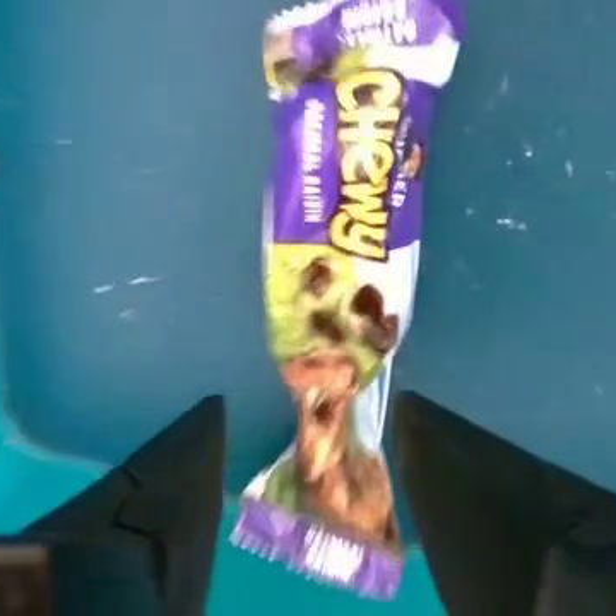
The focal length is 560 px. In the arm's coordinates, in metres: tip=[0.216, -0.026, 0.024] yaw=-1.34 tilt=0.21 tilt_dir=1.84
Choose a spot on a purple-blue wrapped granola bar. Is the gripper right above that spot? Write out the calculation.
Purple-blue wrapped granola bar: pixel (334, 257)
Spot straight below the gripper: (308, 400)
Error right in the image ≈ 0.004 m
Error up in the image ≈ 0.029 m
Image right, in the arm's axes = (cos(yaw), sin(yaw)) = (cos(-1.34), sin(-1.34)) = (0.229, -0.973)
Image up, in the arm's axes = (-sin(yaw), cos(yaw)) = (0.973, 0.229)
Move = error right × image right + error up × image up = 0.004 × (0.229, -0.973) + 0.029 × (0.973, 0.229) = (0.029, 0.003) m
New position = tip + move = (0.216, -0.026) + (0.029, 0.003) = (0.245, -0.023) m
Distance to move = √(0.029² + 0.003²) = 0.029 m
Lined up (within 0.02 m)? 0.029 ≥ 0.02, so no
